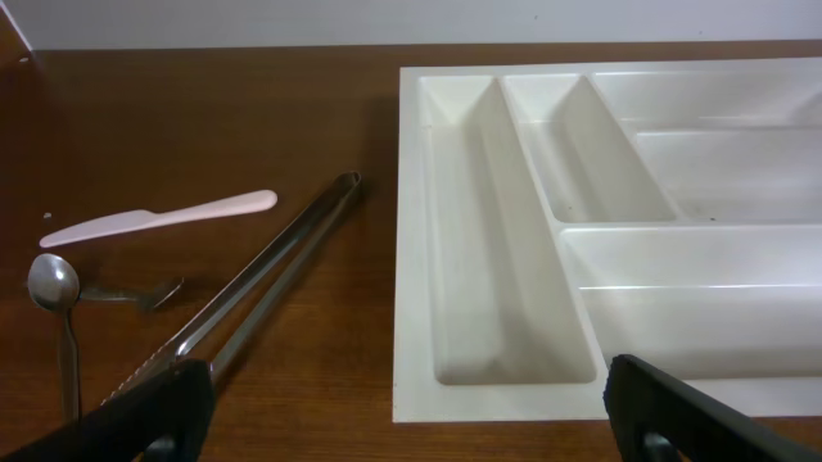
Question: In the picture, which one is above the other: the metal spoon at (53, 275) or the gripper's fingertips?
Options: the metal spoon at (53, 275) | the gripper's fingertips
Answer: the metal spoon at (53, 275)

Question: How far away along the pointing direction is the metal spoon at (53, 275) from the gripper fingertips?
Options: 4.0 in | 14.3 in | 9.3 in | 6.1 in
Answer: 6.1 in

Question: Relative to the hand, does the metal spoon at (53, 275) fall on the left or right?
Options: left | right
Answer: left

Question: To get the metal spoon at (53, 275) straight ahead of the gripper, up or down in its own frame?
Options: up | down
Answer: down

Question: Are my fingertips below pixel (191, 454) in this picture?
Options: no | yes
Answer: no

